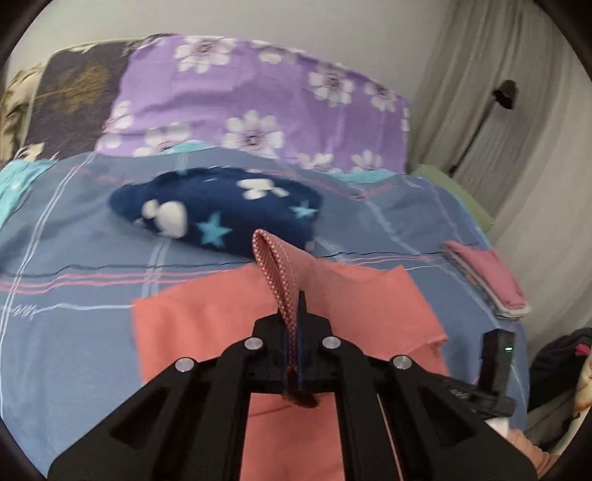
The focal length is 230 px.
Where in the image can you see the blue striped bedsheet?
[74, 266]

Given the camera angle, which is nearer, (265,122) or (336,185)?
(336,185)

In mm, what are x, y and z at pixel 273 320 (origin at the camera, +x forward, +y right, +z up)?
(98, -9, -37)

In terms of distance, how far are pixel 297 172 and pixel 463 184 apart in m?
1.113

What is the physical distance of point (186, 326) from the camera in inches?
8.30

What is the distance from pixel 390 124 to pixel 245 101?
2.633ft

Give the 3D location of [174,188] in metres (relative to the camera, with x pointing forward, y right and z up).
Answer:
(0.343, -0.205, 0.090)

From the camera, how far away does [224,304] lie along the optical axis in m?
0.250

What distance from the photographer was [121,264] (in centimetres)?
25.5

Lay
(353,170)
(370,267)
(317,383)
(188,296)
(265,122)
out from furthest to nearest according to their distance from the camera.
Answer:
1. (353,170)
2. (265,122)
3. (370,267)
4. (188,296)
5. (317,383)

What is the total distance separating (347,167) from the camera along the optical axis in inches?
39.17

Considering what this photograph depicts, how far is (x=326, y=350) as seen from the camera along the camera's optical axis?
0.075 m

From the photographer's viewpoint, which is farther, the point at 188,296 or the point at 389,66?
the point at 389,66

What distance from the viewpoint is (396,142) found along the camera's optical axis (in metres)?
1.108

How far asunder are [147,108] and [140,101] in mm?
50

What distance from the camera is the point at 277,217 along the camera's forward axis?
0.333 metres

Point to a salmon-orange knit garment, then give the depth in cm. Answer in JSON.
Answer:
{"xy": [207, 322], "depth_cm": 22.5}

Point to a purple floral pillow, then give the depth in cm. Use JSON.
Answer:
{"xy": [259, 111], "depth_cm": 79.2}

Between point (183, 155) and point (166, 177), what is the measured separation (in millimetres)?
248

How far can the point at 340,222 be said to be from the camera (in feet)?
1.970
